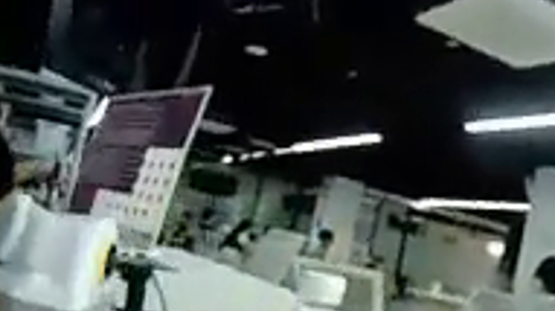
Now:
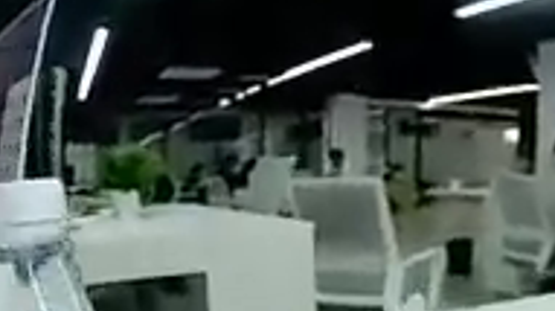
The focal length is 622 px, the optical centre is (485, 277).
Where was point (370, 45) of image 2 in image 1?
[379, 138]
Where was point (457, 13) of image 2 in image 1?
[467, 126]
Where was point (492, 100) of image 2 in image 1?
[483, 212]
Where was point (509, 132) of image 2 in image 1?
[494, 245]
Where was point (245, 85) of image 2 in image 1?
[252, 149]
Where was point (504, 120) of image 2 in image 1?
[490, 233]
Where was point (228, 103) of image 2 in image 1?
[230, 161]
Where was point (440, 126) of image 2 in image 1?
[426, 227]
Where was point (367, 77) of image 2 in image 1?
[367, 166]
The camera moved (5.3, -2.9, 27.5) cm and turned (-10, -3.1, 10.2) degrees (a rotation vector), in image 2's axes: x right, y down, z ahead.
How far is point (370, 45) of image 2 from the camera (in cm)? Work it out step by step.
Match in image 1: (379, 138)
Lens distortion: too large to triangulate
Estimated depth ≈ 484.4 cm
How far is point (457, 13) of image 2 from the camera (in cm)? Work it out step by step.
Match in image 1: (467, 126)
Lens distortion: too large to triangulate
Estimated depth ≈ 465.8 cm
